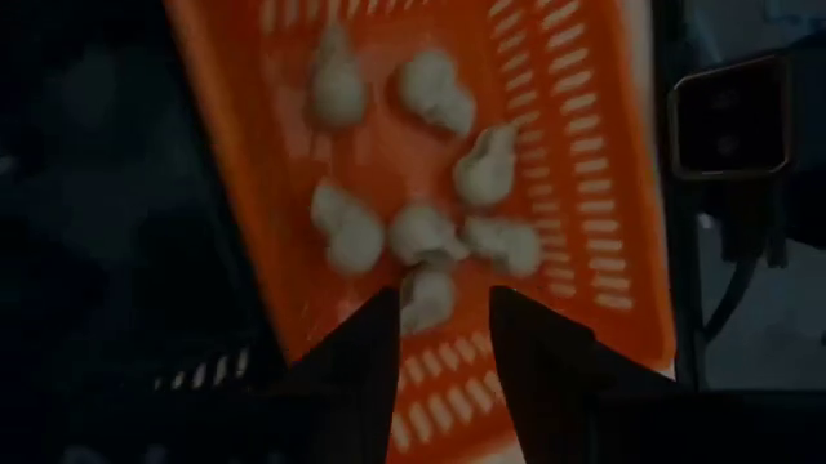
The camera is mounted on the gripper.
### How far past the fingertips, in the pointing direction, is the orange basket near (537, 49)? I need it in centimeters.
Around 7.2 cm forward.

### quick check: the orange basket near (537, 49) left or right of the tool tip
Pretty sure it's right.

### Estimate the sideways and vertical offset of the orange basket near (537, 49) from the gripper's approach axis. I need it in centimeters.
You'd move 3.5 cm right and 6.8 cm up.

